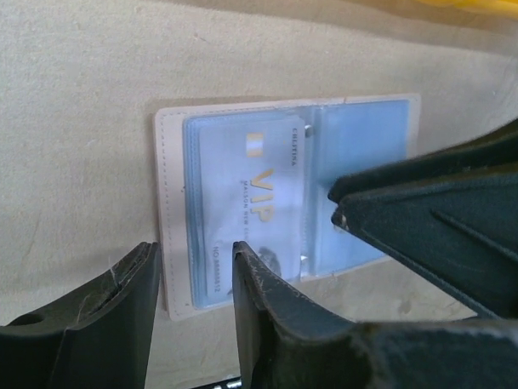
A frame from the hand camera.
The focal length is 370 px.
* **left or right from the jaws to the pale blue VIP credit card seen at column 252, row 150:** Right
* **jaw tips to the pale blue VIP credit card forward along the approach axis:** 0.054 m
